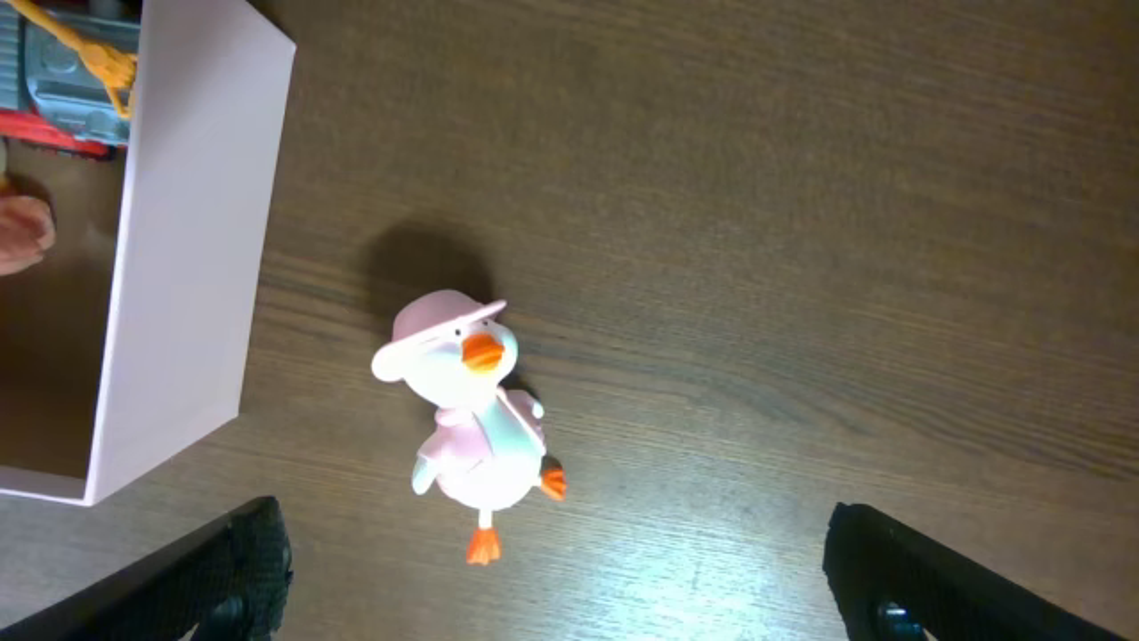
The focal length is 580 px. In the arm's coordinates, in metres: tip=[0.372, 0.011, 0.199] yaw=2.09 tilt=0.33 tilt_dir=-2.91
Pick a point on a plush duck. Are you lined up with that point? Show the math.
Plush duck: at (449, 353)
Going straight down, the gripper lands at: (526, 342)
Offset right in the image ~ -0.035 m
Offset up in the image ~ 0.004 m
Image right, in the arm's axes = (cos(yaw), sin(yaw)) = (cos(2.09), sin(2.09)) = (-0.496, 0.868)
Image up, in the arm's axes = (-sin(yaw), cos(yaw)) = (-0.868, -0.496)
Move = offset right * image right + offset up * image up = -0.035 * (-0.496, 0.868) + 0.004 * (-0.868, -0.496) = (0.014, -0.032) m
Target = tip + move = (0.372, 0.011) + (0.014, -0.032) = (0.386, -0.021) m
Distance to move = sqrt(0.014**2 + (-0.032)**2) = 0.035 m
Lined up (within 0.02 m)? 0.035 >= 0.02, so no
